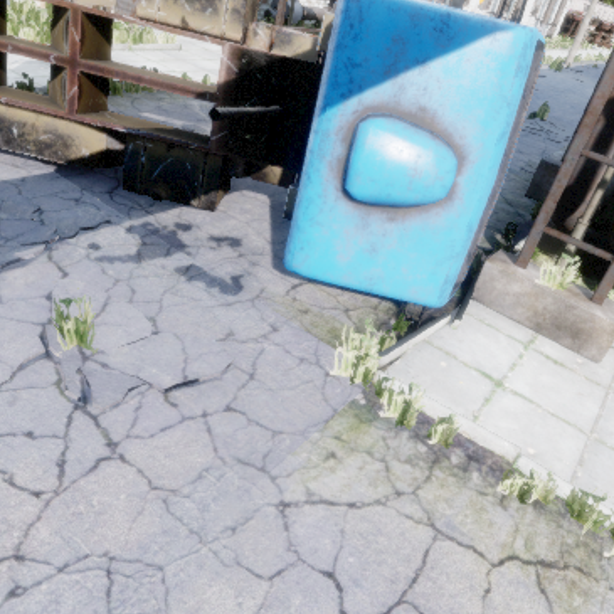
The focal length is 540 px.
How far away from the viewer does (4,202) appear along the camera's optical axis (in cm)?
693

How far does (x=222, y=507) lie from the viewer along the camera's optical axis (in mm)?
3994

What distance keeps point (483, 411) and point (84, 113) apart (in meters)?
6.47

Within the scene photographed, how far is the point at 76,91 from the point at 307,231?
4.05 meters

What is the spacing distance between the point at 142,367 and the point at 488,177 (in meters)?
3.75

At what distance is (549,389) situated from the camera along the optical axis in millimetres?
5905

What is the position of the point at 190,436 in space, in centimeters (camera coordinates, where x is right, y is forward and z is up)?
(-94, 446, -106)

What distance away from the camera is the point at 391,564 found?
387 centimetres

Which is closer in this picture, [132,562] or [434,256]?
[132,562]

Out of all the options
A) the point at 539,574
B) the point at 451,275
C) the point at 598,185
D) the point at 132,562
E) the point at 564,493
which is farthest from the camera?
the point at 598,185

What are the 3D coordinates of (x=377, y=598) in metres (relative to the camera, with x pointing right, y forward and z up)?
(0.48, 3.65, -1.96)

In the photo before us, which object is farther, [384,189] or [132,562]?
[384,189]

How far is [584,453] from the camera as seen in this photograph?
17.0ft

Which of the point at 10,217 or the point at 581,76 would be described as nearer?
the point at 10,217

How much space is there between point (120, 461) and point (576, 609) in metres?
3.50

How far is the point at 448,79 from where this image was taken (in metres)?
4.76

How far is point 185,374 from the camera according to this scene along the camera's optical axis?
494cm

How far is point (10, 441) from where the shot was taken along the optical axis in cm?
412

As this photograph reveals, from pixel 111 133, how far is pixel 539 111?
51.0 feet

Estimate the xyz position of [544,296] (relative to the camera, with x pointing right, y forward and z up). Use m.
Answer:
(2.96, 6.60, 0.13)

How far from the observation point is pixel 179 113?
11.2 meters

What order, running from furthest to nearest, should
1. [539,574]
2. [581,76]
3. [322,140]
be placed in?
[581,76], [322,140], [539,574]

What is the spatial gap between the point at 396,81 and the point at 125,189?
4586mm
